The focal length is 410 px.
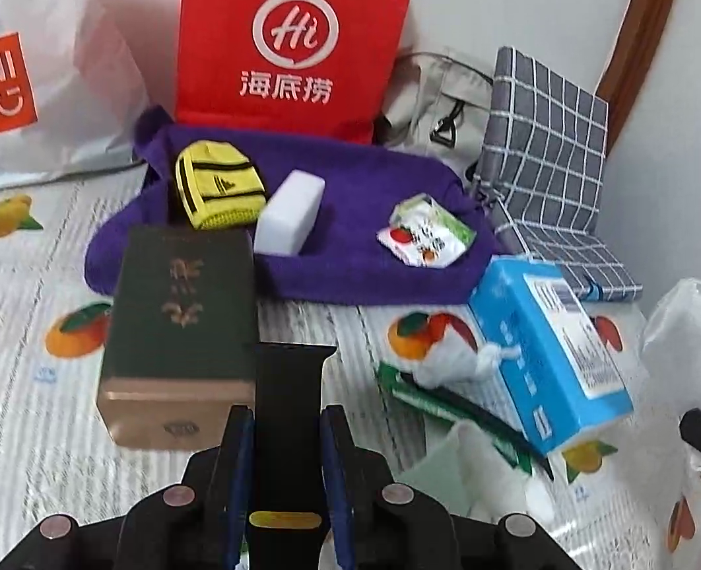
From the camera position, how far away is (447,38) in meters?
0.501

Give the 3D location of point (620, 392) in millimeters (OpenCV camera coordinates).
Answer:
(218, 77, 261)

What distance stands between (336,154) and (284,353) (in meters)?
0.354

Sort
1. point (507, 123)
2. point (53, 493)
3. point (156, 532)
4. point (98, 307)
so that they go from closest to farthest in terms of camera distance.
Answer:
1. point (156, 532)
2. point (53, 493)
3. point (98, 307)
4. point (507, 123)

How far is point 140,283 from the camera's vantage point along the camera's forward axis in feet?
0.635

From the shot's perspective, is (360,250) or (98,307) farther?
(360,250)

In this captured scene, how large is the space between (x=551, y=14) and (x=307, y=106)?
46.5cm

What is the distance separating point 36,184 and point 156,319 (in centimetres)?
27.5

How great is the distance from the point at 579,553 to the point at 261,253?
32.2cm

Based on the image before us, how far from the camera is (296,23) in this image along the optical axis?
338 millimetres

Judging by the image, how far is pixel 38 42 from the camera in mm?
200

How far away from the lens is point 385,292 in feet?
1.031

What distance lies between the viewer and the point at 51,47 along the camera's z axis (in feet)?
0.688

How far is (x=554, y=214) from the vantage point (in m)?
0.522

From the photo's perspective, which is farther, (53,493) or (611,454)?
(611,454)

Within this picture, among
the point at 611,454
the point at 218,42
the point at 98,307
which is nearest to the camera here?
the point at 98,307

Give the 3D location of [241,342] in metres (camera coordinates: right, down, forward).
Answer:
(-0.052, 0.027, 0.188)

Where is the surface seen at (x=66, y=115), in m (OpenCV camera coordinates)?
(-0.237, -0.155, 0.266)

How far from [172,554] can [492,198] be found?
0.471 metres

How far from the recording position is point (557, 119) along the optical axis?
0.451m

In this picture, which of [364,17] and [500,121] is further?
[500,121]

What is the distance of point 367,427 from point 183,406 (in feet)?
0.410

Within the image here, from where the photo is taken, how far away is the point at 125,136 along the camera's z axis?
1.109 ft
